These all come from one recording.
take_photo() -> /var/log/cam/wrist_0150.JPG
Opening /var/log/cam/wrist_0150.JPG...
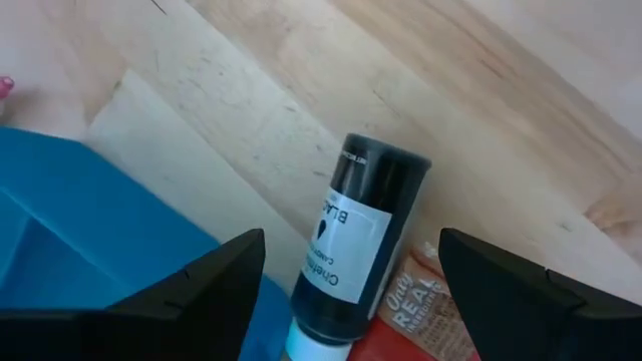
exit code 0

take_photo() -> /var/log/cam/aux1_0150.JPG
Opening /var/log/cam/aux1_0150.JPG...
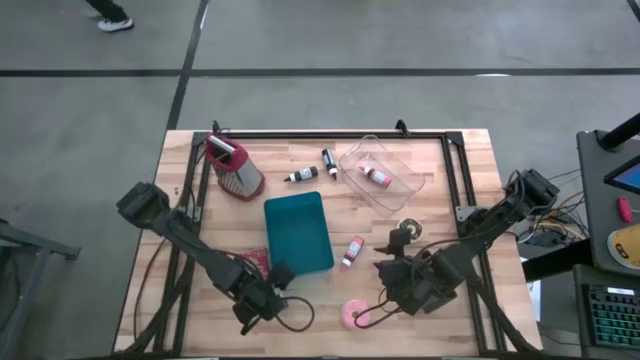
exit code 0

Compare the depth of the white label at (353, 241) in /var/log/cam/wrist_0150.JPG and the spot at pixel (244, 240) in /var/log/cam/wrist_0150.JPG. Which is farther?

white label at (353, 241) in /var/log/cam/wrist_0150.JPG

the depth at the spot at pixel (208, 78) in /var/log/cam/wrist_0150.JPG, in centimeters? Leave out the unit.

16.6

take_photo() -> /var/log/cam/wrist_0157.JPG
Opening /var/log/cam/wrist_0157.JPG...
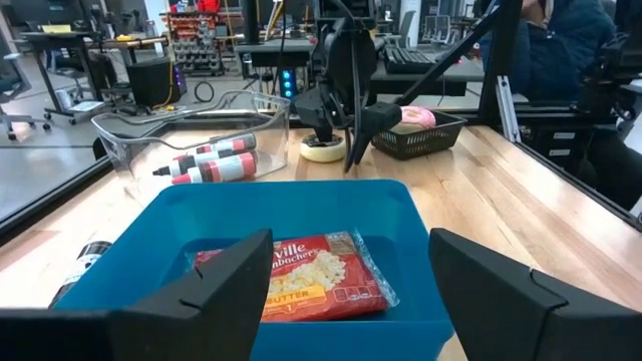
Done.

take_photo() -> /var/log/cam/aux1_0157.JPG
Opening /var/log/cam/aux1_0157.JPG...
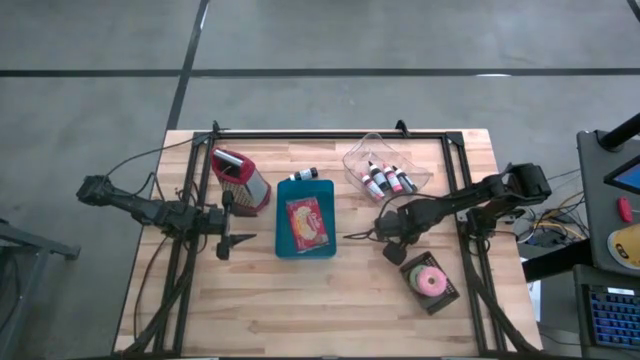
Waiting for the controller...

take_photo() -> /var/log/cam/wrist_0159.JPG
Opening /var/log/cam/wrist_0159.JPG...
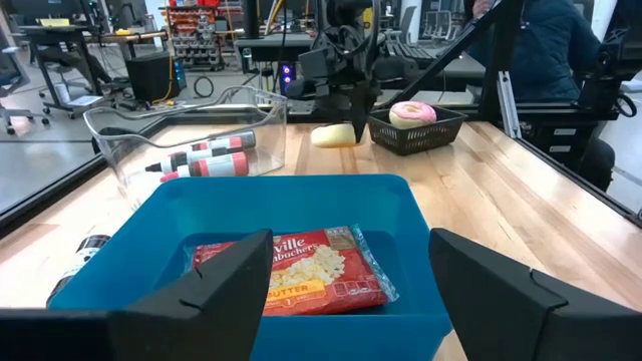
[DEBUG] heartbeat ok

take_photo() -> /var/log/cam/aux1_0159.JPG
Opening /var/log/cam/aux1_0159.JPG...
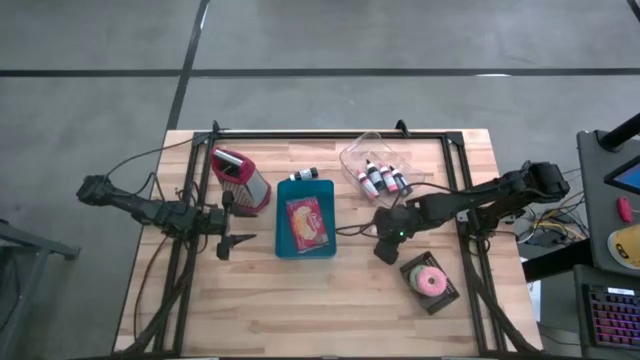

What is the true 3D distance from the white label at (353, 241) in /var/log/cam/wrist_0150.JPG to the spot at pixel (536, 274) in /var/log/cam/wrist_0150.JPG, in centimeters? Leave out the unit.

6.0

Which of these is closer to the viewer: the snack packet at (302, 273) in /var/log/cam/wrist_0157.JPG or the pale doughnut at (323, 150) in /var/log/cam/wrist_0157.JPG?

snack packet

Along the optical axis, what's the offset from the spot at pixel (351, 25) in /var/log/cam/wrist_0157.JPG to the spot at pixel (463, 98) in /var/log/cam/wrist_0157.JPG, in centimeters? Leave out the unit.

58.0

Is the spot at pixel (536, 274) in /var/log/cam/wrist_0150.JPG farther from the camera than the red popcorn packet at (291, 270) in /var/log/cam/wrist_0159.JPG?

nope

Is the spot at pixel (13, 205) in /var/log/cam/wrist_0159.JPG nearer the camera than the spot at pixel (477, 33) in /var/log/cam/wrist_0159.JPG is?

yep

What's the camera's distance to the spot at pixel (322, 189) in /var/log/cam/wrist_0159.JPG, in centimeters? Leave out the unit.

34.7

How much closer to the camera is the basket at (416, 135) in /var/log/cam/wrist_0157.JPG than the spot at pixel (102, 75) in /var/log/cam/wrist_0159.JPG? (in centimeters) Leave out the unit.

333.2

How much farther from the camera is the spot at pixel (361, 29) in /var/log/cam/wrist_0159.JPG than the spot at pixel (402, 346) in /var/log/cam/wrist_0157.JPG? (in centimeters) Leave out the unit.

23.3

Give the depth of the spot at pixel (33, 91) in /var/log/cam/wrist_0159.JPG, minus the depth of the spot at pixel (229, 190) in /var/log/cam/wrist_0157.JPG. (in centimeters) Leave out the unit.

341.2

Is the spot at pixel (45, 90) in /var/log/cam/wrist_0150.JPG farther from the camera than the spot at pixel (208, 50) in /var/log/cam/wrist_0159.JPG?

nope

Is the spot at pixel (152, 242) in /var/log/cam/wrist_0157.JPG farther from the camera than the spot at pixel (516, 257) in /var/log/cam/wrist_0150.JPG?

yep

